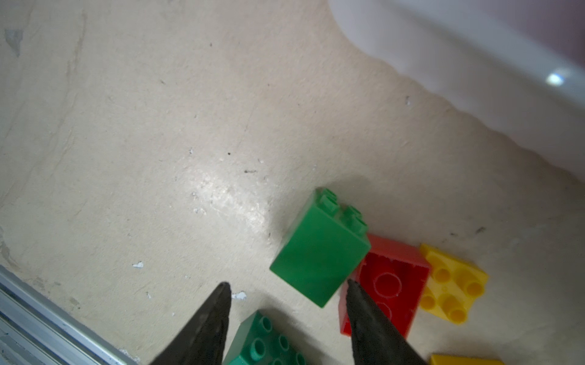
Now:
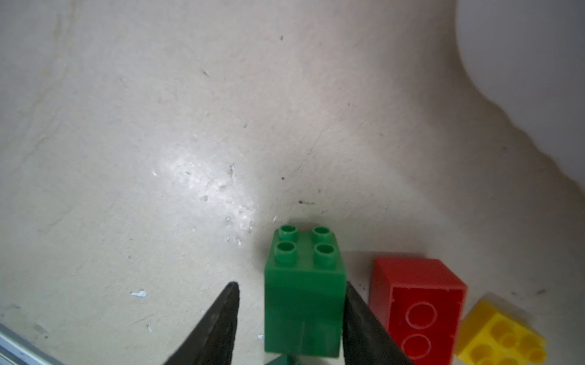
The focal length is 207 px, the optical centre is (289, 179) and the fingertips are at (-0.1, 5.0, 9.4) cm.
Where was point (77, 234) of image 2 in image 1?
[92, 220]
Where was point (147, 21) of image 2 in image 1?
[121, 53]
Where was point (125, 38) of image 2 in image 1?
[109, 68]
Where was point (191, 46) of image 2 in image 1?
[151, 64]
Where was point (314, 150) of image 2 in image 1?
[249, 126]
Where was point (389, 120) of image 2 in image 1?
[303, 92]
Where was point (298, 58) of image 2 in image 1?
[225, 56]
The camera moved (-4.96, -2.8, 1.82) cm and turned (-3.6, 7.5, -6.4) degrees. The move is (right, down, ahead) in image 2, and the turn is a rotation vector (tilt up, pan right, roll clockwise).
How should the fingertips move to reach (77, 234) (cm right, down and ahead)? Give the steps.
Match in image 1: (92, 220)
Lens distortion: small
Corrected for the turn = (92, 220) rotated by (3.6, -7.5, 6.4) degrees = (31, 185)
Shift in y = 185 - 234 = -49 px
Pixels from centre = 185 - 179 = 6 px
Depth = (focal length · move down - pixels from centre · move ahead) / shift = (207 · (-2.8) - 6 · 1.82) / (-49) = (-579.6 - 10.92) / (-49) = -590.52 / (-49) = 12.1 cm
Right of the camera ≈ -12.5 cm
Down from the camera ≈ 3.0 cm
From the fingertips = (right, down, depth) - fingertips = (-12.5, 3.0, 12.1) - (-0.1, 5.0, 9.4) = (-12.4, -2.0, 2.7) cm
Is that point where the fingertips would close? no
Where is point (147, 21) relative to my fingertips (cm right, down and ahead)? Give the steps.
Match in image 1: (121, 53)
Lens distortion: small
Corrected for the turn = (121, 53) rotated by (3.6, -7.5, 6.4) degrees = (80, -7)
Shift in x = 80 - 147 = -67 px
Pixels from centre = 80 - 289 = -209 px
Depth = (focal length · move right - pixels from centre · move ahead) / shift = (207 · (-4.96) - (-209) · 1.82) / (-67) = (-1026.72 - (-380.38)) / (-67) = -646.34 / (-67) = 9.6 cm
Right of the camera ≈ -6.6 cm
Down from the camera ≈ -6.9 cm
From the fingertips = (right, down, depth) - fingertips = (-6.6, -6.9, 9.6) - (-0.1, 5.0, 9.4) = (-6.5, -11.9, 0.2) cm
Is that point where the fingertips would close? no
